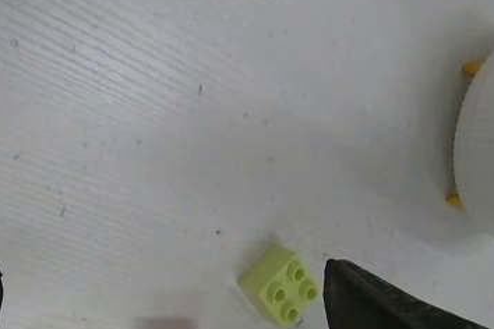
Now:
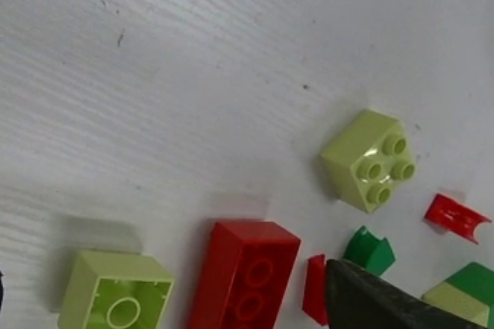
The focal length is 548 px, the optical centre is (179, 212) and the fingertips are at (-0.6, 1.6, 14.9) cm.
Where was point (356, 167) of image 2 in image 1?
[265, 293]
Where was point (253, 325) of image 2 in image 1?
out of view
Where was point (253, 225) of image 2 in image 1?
out of view
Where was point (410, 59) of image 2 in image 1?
[307, 203]
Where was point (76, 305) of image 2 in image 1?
out of view
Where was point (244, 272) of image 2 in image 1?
out of view
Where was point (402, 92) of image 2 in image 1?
[305, 229]
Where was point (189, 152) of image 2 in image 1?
[124, 290]
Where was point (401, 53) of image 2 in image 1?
[298, 200]
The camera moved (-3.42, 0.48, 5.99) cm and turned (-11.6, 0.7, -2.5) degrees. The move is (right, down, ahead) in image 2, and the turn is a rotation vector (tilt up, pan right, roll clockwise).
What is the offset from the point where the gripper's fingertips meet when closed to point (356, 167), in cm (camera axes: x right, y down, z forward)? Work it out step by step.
In image 1: (265, 293)
Lens distortion: small
Corrected for the turn = (265, 293) rotated by (11.6, -0.7, 2.5) degrees = (256, 185)
Disparity in x = 256 − 356 = -100 px
Pixels from centre = 256 − 179 = 77 px
Depth = (focal length × move right − pixels from centre × move ahead) ÷ disparity = (548 × (-3.42) − 77 × 5.99) ÷ (-100) = (-1874.16 − 461.23) ÷ (-100) = -2335.39 ÷ (-100) = 23.4 cm
Right of the camera = (x − centre x) × depth ÷ focal length = (356 − 179) × 23.4 ÷ 548 = 7.6 cm
Down from the camera = (y − centre y) × depth ÷ focal length = (167 − 212) × 23.4 ÷ 548 = -1.9 cm
From the fingertips = (right, down, depth) − fingertips = (7.6, -1.9, 23.4) − (-0.6, 1.6, 14.9) = (8.2, -3.5, 8.5) cm
Would the fingertips close on that exact spot? no
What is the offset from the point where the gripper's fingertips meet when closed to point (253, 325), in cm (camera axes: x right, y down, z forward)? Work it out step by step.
In image 1: out of view, so can't triangulate
Depth by eye ≈ 23.6 cm
Right of the camera = (x − centre x) × depth ÷ focal length = (253 − 179) × 23.6 ÷ 548 = 3.2 cm
Down from the camera = (y − centre y) × depth ÷ focal length = (325 − 212) × 23.6 ÷ 548 = 4.9 cm
From the fingertips = (right, down, depth) − fingertips = (3.2, 4.9, 23.6) − (-0.6, 1.6, 14.9) = (3.8, 3.3, 8.7) cm
Would the fingertips close on that exact spot? no
